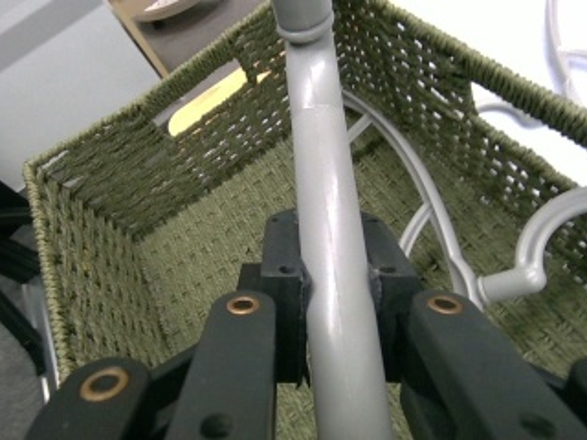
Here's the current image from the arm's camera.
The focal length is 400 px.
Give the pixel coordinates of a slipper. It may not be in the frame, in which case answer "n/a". n/a
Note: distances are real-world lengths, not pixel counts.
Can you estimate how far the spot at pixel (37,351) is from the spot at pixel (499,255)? 119.7 cm
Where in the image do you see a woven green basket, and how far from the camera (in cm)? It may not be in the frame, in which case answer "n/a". (167,228), 34.9 cm
